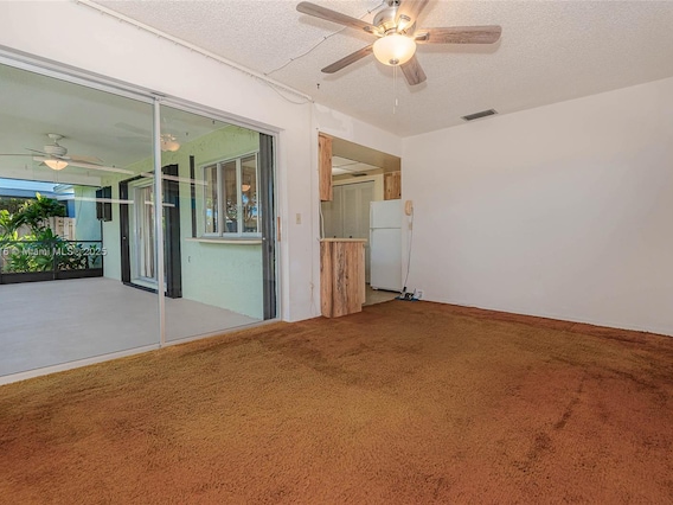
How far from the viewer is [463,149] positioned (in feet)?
16.0

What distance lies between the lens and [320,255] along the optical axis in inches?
166

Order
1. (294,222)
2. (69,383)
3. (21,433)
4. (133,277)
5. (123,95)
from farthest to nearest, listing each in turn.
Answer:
(294,222) > (133,277) > (123,95) > (69,383) > (21,433)

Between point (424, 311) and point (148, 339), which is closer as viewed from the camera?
point (148, 339)

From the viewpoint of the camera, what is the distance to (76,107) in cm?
278

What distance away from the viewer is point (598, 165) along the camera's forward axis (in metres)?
3.79

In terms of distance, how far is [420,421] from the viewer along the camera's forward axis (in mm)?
1780

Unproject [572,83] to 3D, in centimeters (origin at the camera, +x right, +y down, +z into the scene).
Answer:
(260, -186, 355)

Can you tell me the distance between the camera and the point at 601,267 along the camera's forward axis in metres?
3.83

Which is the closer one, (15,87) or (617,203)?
(15,87)

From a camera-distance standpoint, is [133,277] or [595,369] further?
[133,277]

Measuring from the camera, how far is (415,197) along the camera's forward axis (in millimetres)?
5468

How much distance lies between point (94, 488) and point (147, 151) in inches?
108

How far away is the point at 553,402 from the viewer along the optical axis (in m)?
2.02

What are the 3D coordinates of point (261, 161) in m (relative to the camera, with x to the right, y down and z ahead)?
(-0.92, -1.11, 3.90)

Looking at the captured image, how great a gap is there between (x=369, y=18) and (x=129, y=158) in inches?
99.1

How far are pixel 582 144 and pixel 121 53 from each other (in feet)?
16.0

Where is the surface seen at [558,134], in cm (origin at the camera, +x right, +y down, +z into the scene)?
(280, -149, 407)

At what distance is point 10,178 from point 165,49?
5.34 feet

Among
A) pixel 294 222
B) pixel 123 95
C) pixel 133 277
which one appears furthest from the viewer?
pixel 294 222

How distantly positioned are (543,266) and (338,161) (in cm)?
400

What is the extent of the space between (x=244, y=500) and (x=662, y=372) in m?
3.11

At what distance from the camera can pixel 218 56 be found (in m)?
3.09
